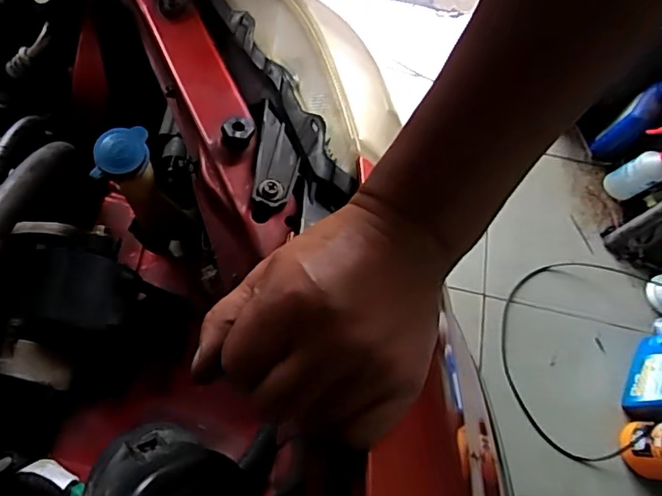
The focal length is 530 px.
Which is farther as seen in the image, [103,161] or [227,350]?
[103,161]

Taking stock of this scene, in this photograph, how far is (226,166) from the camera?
1.210ft

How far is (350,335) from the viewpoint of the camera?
0.731 ft

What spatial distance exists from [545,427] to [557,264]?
0.340 m

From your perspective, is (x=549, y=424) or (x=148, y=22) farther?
(x=549, y=424)

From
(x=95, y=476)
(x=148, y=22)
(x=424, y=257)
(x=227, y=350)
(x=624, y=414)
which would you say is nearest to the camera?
(x=227, y=350)

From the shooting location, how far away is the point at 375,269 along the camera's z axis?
25.0 centimetres

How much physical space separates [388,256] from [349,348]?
56 millimetres

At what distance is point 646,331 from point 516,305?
0.744 ft

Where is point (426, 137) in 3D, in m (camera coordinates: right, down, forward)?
(0.043, -0.052, 0.256)

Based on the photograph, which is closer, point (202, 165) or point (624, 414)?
point (202, 165)

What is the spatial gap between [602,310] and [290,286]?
114.3 centimetres

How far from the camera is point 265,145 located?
370mm

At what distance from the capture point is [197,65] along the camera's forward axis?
421 millimetres

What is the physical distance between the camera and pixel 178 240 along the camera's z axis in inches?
21.89

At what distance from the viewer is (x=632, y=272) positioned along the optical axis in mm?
1223

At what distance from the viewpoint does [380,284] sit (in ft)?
0.813

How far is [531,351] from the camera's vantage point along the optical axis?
3.977 ft

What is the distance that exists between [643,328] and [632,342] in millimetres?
38

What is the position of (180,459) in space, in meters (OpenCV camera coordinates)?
(-0.086, 0.120, 0.295)

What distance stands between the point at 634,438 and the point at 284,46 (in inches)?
40.34

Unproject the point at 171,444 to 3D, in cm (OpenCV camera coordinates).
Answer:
(-9.4, 11.4, 30.1)

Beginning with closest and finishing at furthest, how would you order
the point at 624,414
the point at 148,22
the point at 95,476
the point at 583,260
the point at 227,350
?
1. the point at 227,350
2. the point at 95,476
3. the point at 148,22
4. the point at 624,414
5. the point at 583,260
